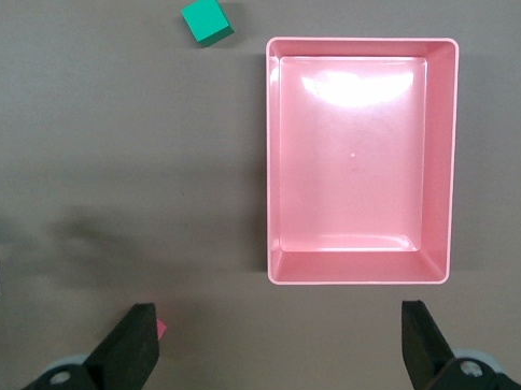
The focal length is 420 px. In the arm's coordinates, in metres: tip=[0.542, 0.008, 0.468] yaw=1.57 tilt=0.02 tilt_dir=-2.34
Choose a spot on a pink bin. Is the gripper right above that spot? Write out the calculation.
Pink bin: at (272, 165)
Spot straight below the gripper: (302, 164)
Offset right in the picture ≈ -0.038 m
Offset up in the picture ≈ 0.008 m
Picture right, in the arm's axes = (cos(yaw), sin(yaw)) = (cos(1.57), sin(1.57)) = (0.001, 1.000)
Picture up, in the arm's axes = (-sin(yaw), cos(yaw)) = (-1.000, 0.001)
Move = offset right × picture right + offset up × picture up = -0.038 × (0.001, 1.000) + 0.008 × (-1.000, 0.001) = (-0.008, -0.038) m
New position = tip + move = (0.542, 0.008) + (-0.008, -0.038) = (0.534, -0.030) m
Distance to move = √((-0.008)² + (-0.038)²) = 0.039 m
Lined up (within 0.02 m)? 0.039 ≥ 0.02, so no
